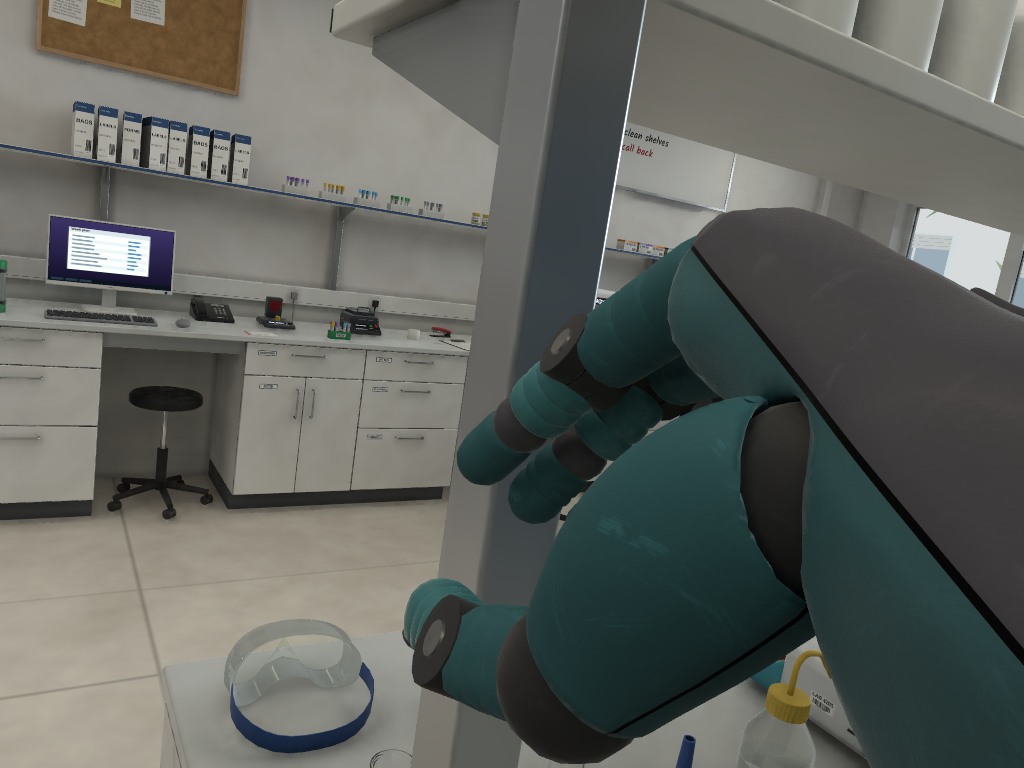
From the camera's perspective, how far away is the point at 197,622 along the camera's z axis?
107.87 inches

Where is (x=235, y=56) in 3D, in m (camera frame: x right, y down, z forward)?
(-1.423, -1.685, 3.913)

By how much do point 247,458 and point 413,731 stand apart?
10.079 feet

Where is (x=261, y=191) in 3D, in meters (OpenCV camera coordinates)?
(-1.277, -0.982, 3.878)

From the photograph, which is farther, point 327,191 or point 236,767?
point 327,191

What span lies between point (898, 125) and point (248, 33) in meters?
4.150

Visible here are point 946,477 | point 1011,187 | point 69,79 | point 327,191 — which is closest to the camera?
point 946,477

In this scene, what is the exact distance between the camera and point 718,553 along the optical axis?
8.0 centimetres

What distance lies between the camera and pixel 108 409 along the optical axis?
12.896 ft

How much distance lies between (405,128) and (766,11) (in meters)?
4.388

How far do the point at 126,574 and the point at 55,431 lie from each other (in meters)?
0.752

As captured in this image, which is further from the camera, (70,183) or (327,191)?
(327,191)

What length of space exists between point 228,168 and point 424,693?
13.688 feet

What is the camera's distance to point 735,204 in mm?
5968

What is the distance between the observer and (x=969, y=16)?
1.978 ft

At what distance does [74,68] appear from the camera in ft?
11.774

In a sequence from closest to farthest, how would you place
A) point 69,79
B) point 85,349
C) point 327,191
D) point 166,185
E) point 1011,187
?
point 1011,187, point 85,349, point 69,79, point 166,185, point 327,191

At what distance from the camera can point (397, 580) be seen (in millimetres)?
3317

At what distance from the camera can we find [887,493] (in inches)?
2.52

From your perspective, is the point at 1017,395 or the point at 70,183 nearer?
the point at 1017,395

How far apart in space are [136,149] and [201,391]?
128.2cm

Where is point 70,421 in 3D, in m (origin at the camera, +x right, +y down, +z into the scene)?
(-1.912, 0.162, 3.295)

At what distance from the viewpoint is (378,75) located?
14.187 feet
